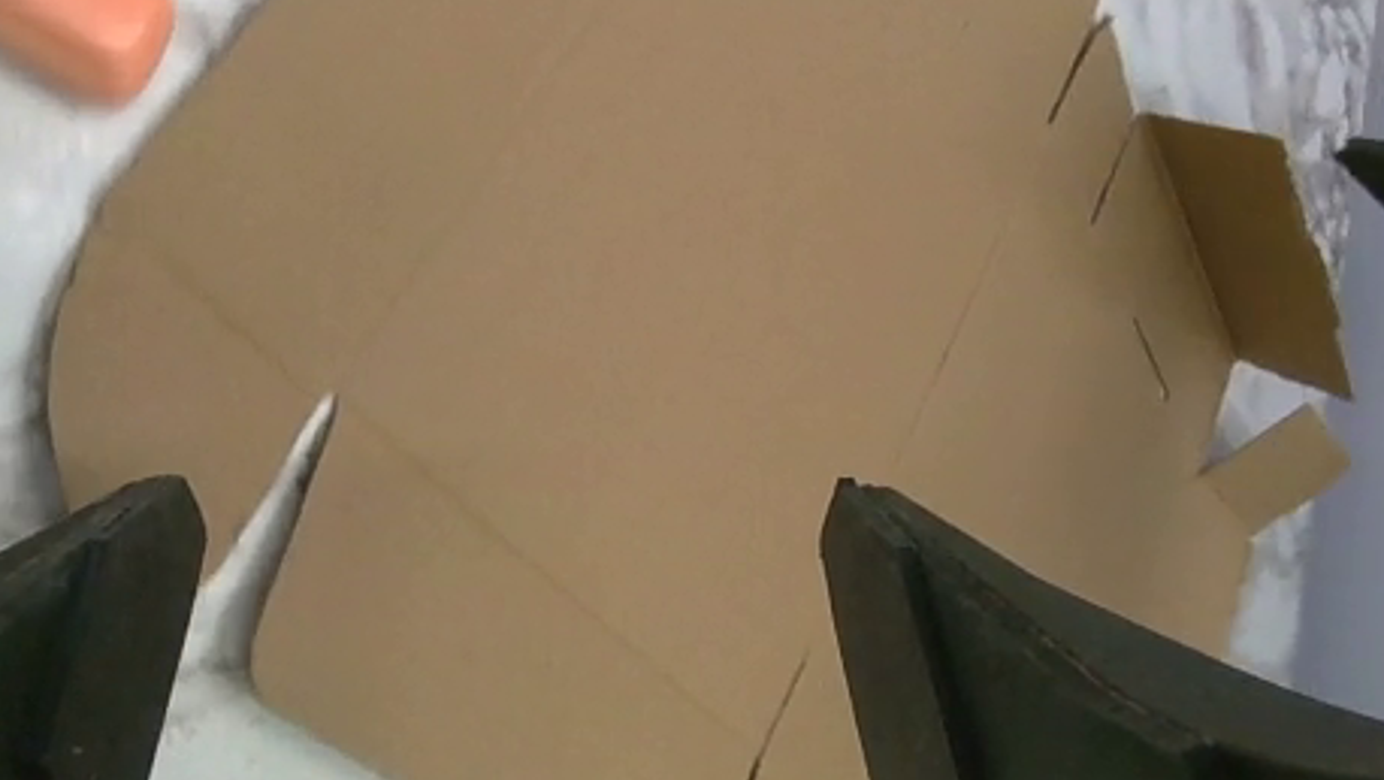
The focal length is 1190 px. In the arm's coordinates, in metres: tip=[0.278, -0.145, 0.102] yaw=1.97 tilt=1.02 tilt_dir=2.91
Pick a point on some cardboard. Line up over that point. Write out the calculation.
Cardboard: at (684, 164)
Where the gripper would land: (168, 420)
Error right in the picture ≈ 0.140 m
Error up in the picture ≈ 0.051 m
Picture right, in the arm's axes = (cos(yaw), sin(yaw)) = (cos(1.97), sin(1.97)) = (-0.389, 0.921)
Picture up, in the arm's axes = (-sin(yaw), cos(yaw)) = (-0.921, -0.389)
Move = error right * picture right + error up * picture up = 0.140 * (-0.389, 0.921) + 0.051 * (-0.921, -0.389) = (-0.101, 0.109) m
Goal = tip + move = (0.278, -0.145) + (-0.101, 0.109) = (0.177, -0.036) m
Length of the move = sqrt((-0.101)^2 + 0.109^2) = 0.149 m
Lined up before the move (within 0.02 m)? 0.149 >= 0.02, so no
